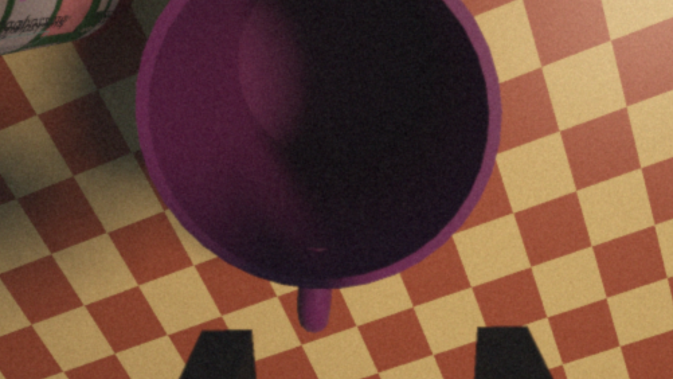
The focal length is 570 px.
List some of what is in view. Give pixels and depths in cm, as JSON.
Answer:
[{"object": "mug", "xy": [319, 114], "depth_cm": 24.2}]

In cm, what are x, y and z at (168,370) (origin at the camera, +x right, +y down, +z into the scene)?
(-8.4, 9.1, 29.3)

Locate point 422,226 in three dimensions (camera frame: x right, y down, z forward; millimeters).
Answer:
(24, 10, 157)

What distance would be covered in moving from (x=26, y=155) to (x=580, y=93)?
0.241 metres

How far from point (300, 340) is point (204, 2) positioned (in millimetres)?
185

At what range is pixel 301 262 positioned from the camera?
0.159 m

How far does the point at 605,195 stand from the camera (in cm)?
25.3

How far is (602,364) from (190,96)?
0.239 metres

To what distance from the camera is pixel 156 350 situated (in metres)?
0.290

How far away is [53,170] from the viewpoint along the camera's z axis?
0.852 feet

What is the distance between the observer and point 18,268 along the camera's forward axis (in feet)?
0.909

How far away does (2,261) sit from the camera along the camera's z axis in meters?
0.276

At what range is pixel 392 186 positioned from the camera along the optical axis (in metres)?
0.201

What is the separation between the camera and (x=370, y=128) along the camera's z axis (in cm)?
24.3
